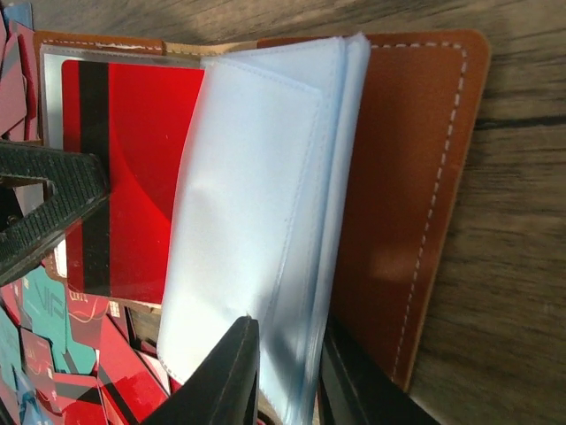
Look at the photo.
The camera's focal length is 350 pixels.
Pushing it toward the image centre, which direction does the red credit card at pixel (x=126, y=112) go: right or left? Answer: right
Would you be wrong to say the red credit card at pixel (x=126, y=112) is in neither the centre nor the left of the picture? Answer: yes
